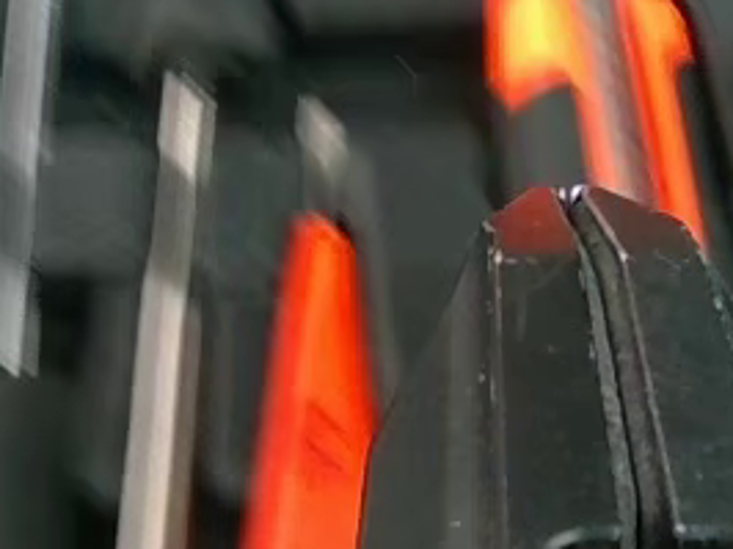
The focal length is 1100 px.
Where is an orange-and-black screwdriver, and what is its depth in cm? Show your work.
Position in the image: (596, 89)
Opposite edges: (487, 62), (694, 49)
Size in pixels = sqrt((694 - 487)^2 + (62 - 49)^2) = 207 px
Actual size ≈ 3.1 cm
Distance = focal length * actual size / size in pixels = 1100 * 3.1 / 207 = 16.5 cm
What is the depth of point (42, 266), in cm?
14.5
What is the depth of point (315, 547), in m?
0.130
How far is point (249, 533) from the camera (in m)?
0.135
